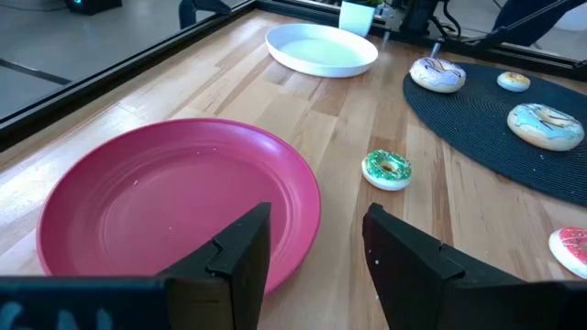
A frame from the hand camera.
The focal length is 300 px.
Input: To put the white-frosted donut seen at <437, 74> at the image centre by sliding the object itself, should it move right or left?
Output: left
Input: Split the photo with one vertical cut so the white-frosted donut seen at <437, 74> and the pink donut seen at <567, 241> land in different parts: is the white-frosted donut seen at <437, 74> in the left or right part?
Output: left
